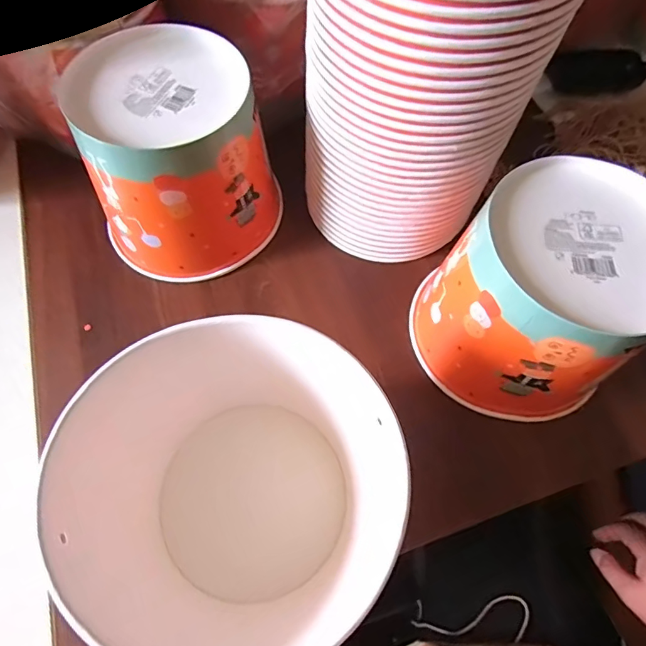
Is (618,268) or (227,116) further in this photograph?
(227,116)

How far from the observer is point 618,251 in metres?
0.279

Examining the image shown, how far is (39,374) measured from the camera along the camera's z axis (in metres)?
0.362

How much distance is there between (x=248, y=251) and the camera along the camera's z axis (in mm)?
413

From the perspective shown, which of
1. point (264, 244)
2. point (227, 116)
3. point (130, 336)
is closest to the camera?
point (227, 116)

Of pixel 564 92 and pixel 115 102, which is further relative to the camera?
pixel 564 92

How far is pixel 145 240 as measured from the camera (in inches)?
14.36

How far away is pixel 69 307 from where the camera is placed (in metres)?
0.389

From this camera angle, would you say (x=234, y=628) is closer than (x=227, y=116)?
Yes

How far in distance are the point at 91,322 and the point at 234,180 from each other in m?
0.175

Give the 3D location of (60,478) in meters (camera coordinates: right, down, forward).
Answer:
(-0.120, 0.071, 0.206)

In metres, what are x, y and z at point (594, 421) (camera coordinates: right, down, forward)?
(0.216, 0.078, 0.360)

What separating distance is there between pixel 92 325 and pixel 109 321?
0.55 inches

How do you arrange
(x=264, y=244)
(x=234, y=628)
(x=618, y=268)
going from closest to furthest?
1. (x=234, y=628)
2. (x=618, y=268)
3. (x=264, y=244)

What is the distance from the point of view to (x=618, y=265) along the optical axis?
0.903ft

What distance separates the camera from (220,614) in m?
0.241

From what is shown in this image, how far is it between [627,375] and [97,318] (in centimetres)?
45.0

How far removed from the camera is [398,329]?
15.23 inches

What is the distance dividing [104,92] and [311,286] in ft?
0.701

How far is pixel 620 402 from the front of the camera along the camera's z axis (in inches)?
14.42

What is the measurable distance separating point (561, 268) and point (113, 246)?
0.366m

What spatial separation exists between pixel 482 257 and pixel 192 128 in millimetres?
211

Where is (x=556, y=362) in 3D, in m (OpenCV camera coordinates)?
(0.144, 0.025, 0.278)
